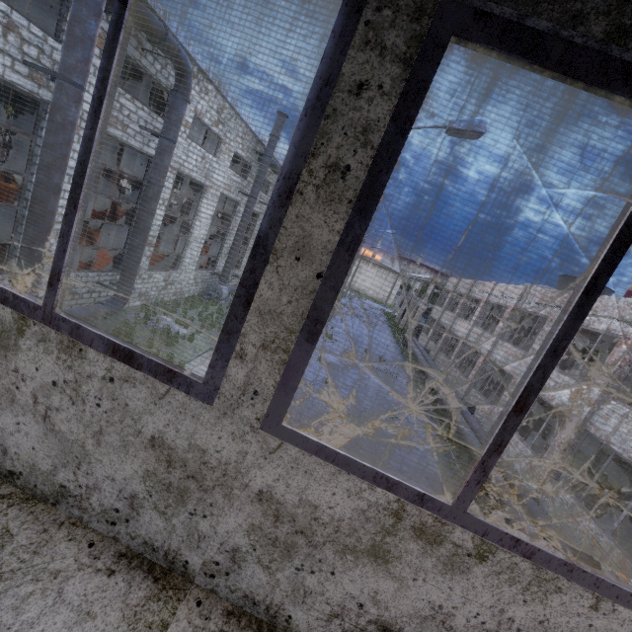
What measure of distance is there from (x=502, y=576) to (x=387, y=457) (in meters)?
12.0

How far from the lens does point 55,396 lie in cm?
134

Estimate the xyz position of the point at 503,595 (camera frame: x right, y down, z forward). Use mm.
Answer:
(692, 1035, 1168)

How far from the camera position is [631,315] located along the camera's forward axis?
1143 centimetres

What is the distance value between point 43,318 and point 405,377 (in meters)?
24.0

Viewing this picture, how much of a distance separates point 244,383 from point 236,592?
36.8 inches

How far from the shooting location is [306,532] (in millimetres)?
1253

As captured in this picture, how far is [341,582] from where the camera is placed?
49.7 inches

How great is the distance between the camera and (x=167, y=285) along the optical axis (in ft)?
58.7

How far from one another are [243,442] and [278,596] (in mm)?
695

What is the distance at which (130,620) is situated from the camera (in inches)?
46.4

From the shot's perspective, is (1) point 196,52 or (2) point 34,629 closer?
(2) point 34,629

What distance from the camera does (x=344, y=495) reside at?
1203mm

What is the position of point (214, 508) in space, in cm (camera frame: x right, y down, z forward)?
(-42, 79, 130)

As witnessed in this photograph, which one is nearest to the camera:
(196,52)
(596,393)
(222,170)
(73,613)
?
(73,613)

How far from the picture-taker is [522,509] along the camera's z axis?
9.98 m

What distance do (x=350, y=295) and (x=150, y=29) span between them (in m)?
53.3

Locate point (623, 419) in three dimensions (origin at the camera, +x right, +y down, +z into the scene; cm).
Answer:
(981, 329, 1008)

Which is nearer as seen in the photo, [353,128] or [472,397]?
[353,128]

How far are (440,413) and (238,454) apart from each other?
1974 cm

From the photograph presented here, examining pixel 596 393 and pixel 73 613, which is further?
pixel 596 393

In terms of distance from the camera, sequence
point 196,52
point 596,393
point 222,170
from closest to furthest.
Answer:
1. point 596,393
2. point 196,52
3. point 222,170

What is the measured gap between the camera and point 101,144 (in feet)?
3.87
